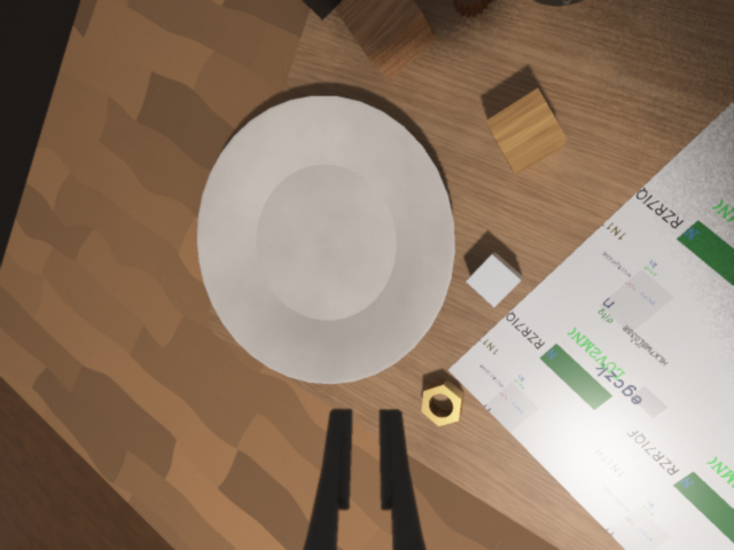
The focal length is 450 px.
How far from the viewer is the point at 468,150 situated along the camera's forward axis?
29.2 centimetres

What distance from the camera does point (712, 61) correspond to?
24.2 centimetres

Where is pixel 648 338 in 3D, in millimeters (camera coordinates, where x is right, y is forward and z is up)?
(168, 266, -38)

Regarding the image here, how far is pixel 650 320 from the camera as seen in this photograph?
26.4 cm

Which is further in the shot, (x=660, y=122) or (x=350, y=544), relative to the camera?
(x=350, y=544)

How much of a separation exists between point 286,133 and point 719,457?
342 mm

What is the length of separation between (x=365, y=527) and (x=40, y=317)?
38.9cm

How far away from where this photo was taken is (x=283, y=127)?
12.64 inches

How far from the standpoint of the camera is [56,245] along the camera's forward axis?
0.444m

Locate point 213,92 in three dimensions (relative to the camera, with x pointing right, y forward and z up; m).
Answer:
(-0.124, 0.360, 0.148)

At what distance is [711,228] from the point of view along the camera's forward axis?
249 millimetres

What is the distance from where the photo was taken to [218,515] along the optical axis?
1.321ft

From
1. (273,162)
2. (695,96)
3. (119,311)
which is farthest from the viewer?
(119,311)

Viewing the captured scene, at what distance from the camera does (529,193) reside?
0.281 meters

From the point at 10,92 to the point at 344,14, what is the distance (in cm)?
43.6

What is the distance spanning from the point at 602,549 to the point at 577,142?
0.259m

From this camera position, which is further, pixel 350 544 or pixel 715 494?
pixel 350 544
